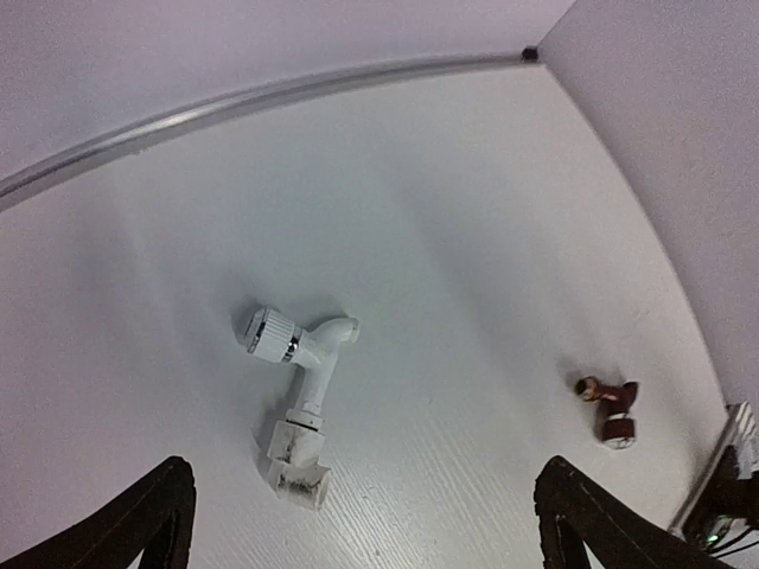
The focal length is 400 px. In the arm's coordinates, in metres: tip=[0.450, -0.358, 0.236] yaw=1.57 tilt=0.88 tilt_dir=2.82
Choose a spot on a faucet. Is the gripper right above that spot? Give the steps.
Faucet: at (273, 337)
Going straight down, the gripper lands at: (272, 445)
Offset right in the image ≈ -0.003 m
Offset up in the image ≈ 0.078 m
Image right, in the arm's axes = (cos(yaw), sin(yaw)) = (cos(1.57), sin(1.57)) = (0.001, 1.000)
Image up, in the arm's axes = (-sin(yaw), cos(yaw)) = (-1.000, 0.001)
Move = offset right × image right + offset up × image up = -0.003 × (0.001, 1.000) + 0.078 × (-1.000, 0.001) = (-0.078, -0.003) m
Goal = tip + move = (0.450, -0.358) + (-0.078, -0.003) = (0.372, -0.361) m
Length of the move = √((-0.078)² + (-0.003)²) = 0.078 m
Lined up (within 0.02 m)? 0.078 ≥ 0.02, so no
